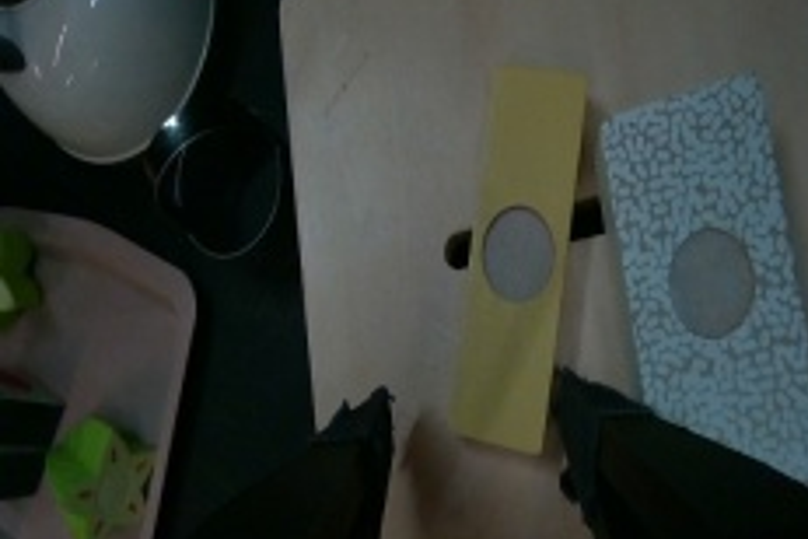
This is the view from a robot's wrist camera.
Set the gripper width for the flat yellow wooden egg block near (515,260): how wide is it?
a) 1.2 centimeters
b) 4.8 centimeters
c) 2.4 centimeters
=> c) 2.4 centimeters
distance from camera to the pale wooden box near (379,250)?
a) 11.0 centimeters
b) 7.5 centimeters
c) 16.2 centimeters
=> c) 16.2 centimeters
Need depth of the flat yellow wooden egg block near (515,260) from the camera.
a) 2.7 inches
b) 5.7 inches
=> b) 5.7 inches
